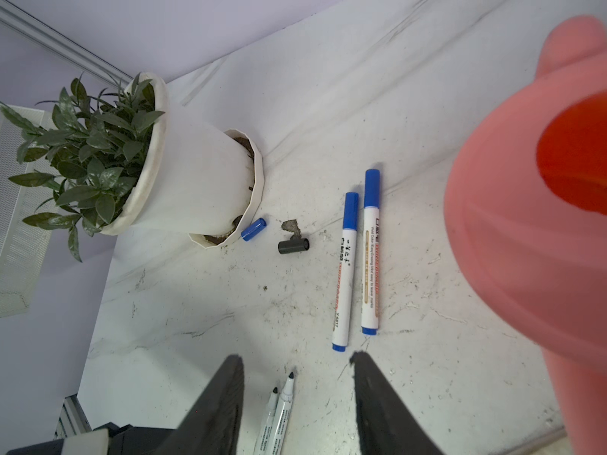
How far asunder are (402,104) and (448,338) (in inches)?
7.63

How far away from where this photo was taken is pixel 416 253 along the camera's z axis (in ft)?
0.714

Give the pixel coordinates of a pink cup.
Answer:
[526,256]

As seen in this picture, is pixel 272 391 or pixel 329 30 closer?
pixel 272 391

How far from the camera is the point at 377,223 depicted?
0.762 feet

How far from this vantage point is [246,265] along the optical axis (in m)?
0.330

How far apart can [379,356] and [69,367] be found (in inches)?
29.76

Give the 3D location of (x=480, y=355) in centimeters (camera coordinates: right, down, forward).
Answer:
(12.3, 8.3, 18.4)

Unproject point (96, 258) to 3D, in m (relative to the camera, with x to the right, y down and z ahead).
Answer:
(-0.504, 0.070, 0.606)

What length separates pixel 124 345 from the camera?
0.480m

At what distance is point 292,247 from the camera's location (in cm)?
27.9

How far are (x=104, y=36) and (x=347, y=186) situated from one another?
577 mm

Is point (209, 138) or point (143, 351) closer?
point (209, 138)

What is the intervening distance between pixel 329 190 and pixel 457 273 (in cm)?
13.7

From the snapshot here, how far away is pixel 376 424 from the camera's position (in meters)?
0.070

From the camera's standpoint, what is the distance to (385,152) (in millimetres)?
247

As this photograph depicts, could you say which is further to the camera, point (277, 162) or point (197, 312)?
point (197, 312)

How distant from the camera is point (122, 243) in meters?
0.571
